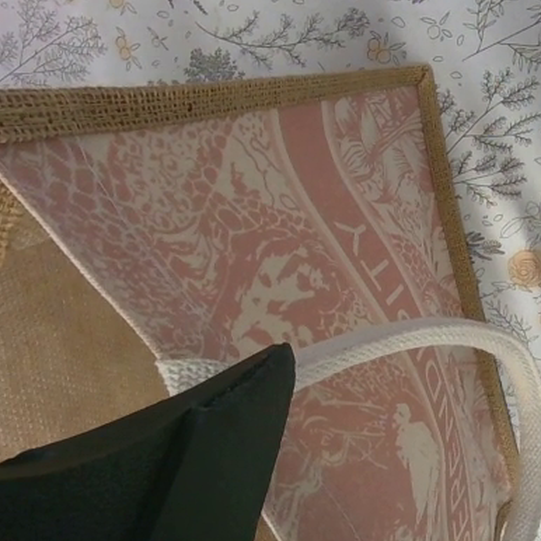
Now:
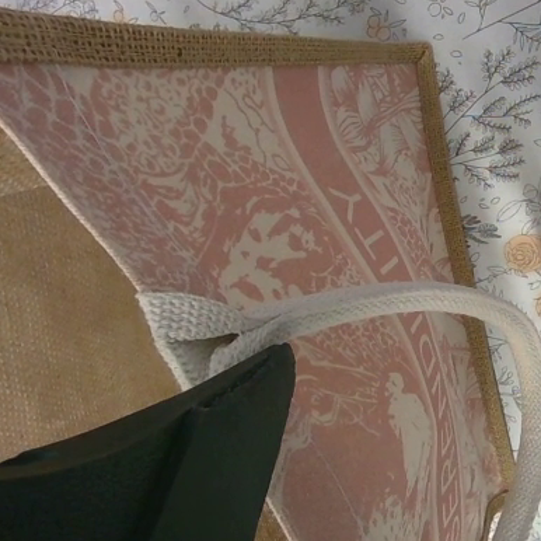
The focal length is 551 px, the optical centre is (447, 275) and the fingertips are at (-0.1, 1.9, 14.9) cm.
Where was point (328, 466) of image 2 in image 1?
[339, 506]
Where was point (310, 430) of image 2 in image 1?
[321, 473]
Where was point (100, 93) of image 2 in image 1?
[116, 157]
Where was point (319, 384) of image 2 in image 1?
[329, 423]
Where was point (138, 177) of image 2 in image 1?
[153, 237]
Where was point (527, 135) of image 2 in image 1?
[528, 153]
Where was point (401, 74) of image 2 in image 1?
[402, 97]
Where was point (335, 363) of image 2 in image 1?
[344, 400]
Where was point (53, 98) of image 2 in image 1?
[73, 169]
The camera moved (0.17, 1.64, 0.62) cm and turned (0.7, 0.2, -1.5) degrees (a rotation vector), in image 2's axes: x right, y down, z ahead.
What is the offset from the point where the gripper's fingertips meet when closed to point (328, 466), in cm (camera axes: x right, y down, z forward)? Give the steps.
In image 1: (339, 506)
Lens distortion: small
Corrected for the turn = (339, 506) rotated by (-0.7, -0.2, 1.5) degrees = (330, 511)
Parallax in y = 511 - 466 = 45 px
Pixels from centre = 511 - 275 = 236 px
Depth = (focal length · move down - pixels from centre · move ahead) / parallax = (551 · 1.64 - 236 · 0.62) / 45 = (903.64 - 146.32) / 45 = 757.32 / 45 = 16.8 cm
Right of the camera = (x - centre x) · depth / focal length = (328 - 447) · 16.8 / 551 = -3.6 cm
Down from the camera = (y - centre y) · depth / focal length = (466 - 275) · 16.8 / 551 = 5.8 cm
Offset = (right, down, depth) - fingertips = (-3.6, 5.8, 16.8) - (-0.1, 1.9, 14.9) = (-3.5, 3.9, 1.9) cm
Between the fingers? no
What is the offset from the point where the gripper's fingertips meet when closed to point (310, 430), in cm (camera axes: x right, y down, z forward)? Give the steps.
In image 1: (321, 473)
Lens distortion: small
Corrected for the turn = (321, 473) rotated by (-0.7, -0.2, 1.5) degrees = (313, 477)
Parallax in y = 477 - 430 = 47 px
Pixels from centre = 477 - 275 = 202 px
Depth = (focal length · move down - pixels from centre · move ahead) / parallax = (551 · 1.64 - 202 · 0.62) / 47 = (903.64 - 125.24) / 47 = 778.4 / 47 = 16.6 cm
Right of the camera = (x - centre x) · depth / focal length = (310 - 447) · 16.6 / 551 = -4.1 cm
Down from the camera = (y - centre y) · depth / focal length = (430 - 275) · 16.6 / 551 = 4.7 cm
Offset = (right, down, depth) - fingertips = (-4.1, 4.7, 16.6) - (-0.1, 1.9, 14.9) = (-4.0, 2.8, 1.7) cm
Between the fingers? no
